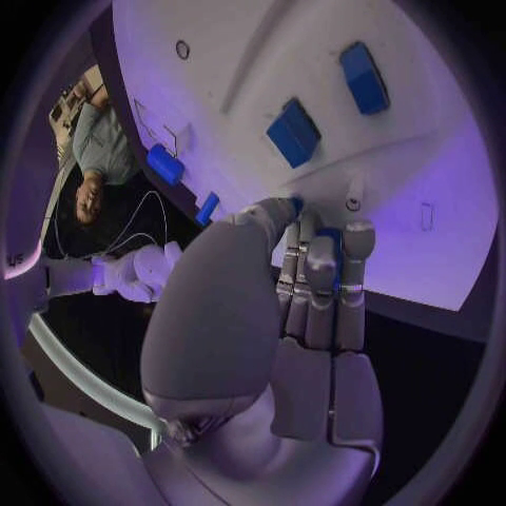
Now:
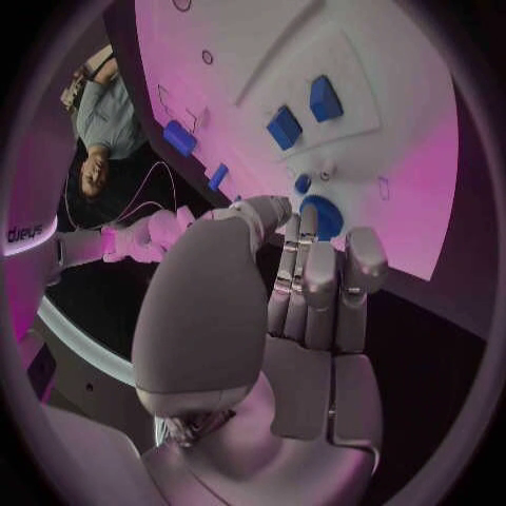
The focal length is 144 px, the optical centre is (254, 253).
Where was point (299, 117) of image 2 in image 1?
[317, 116]
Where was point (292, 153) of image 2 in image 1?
[304, 173]
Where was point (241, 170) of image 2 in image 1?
[235, 199]
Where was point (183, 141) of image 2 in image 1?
[167, 167]
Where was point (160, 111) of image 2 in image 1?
[144, 133]
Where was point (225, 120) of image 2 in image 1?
[211, 137]
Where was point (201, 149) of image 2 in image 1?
[190, 175]
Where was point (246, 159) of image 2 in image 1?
[239, 186]
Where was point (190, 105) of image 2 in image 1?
[170, 121]
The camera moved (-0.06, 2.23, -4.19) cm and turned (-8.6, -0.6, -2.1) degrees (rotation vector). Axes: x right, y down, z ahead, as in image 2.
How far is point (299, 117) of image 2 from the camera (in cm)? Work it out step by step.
Match in image 1: (317, 116)
Lens distortion: too large to triangulate
Depth by eye ≈ 8.8 cm
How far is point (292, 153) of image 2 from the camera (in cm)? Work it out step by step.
Match in image 1: (304, 173)
Lens distortion: too large to triangulate
Depth by eye ≈ 12.6 cm
